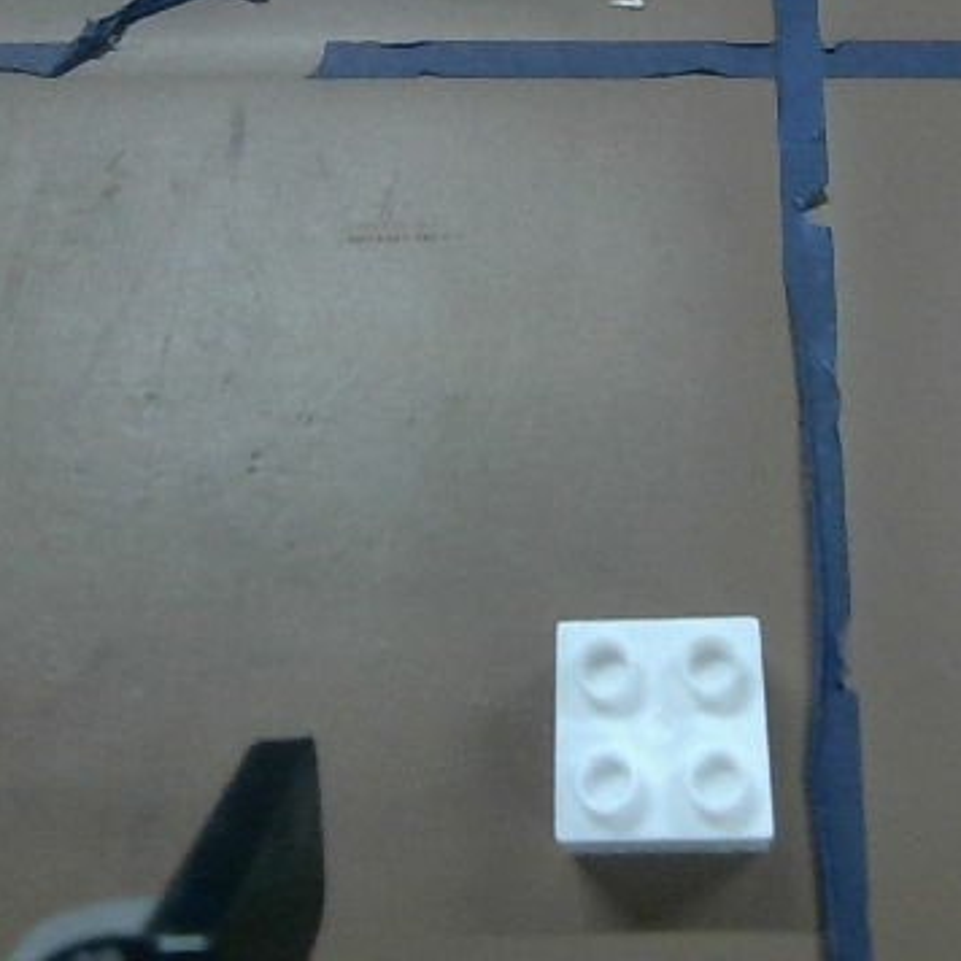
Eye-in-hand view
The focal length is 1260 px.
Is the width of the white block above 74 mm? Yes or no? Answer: no
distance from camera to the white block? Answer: 188 mm.
